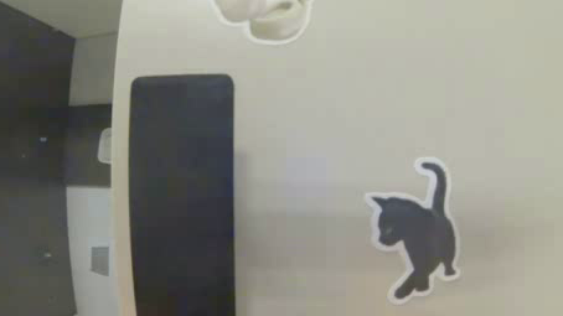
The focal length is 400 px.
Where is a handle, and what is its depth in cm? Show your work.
Position in the image: (182, 254)
Opposite edges: (132, 264), (235, 262)
Size in pixels = sqrt((235 - 132)^2 + (264 - 262)^2) = 103 px
Actual size: about 3.2 cm
Depth = focal length * actual size / size in pixels = 400 * 3.2 / 103 = 12.4 cm
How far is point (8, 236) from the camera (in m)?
0.366
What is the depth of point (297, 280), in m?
0.144
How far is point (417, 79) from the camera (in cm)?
14.3
